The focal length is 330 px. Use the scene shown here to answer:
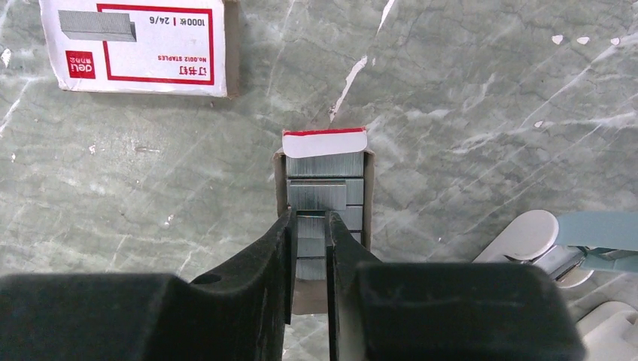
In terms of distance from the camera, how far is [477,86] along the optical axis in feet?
0.464

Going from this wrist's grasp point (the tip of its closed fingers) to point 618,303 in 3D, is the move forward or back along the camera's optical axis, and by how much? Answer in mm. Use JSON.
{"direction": "forward", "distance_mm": 22}

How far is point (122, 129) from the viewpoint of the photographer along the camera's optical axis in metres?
0.148

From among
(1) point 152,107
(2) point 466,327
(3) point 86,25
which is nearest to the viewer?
(2) point 466,327

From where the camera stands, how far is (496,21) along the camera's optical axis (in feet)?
0.439

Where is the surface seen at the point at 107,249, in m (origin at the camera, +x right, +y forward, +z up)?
(-0.112, 0.167, -0.036)

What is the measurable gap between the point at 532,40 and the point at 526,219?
3.13 inches

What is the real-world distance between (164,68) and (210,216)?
7.1cm

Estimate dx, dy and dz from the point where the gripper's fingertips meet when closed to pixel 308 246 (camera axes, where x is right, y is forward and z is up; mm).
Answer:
(-2, 8, -14)

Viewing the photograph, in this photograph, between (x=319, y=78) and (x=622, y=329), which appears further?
(x=622, y=329)

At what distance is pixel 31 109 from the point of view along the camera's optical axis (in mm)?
146

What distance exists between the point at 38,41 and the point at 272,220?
0.126 metres

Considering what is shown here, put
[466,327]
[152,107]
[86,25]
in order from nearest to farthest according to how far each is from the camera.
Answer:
[466,327] < [86,25] < [152,107]

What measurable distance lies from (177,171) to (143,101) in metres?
0.034

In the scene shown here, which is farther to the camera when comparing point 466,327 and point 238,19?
point 238,19

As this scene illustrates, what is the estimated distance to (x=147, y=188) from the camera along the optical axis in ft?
0.514

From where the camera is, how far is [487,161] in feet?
0.497

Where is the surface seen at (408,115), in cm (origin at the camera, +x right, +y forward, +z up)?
(3.7, 14.6, 2.8)

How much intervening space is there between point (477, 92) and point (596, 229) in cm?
7.1

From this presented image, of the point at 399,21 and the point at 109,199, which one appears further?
the point at 109,199

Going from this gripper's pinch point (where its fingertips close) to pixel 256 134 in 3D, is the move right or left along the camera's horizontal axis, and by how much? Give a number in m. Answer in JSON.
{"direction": "left", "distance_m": 0.026}

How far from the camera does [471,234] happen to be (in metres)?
0.163

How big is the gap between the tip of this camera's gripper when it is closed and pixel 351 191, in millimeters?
22

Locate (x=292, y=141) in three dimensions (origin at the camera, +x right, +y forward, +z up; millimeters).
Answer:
(-13, 132, 15)

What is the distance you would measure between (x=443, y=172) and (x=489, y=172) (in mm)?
22

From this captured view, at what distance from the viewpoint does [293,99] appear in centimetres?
14.4

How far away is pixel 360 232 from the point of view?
6.16 inches
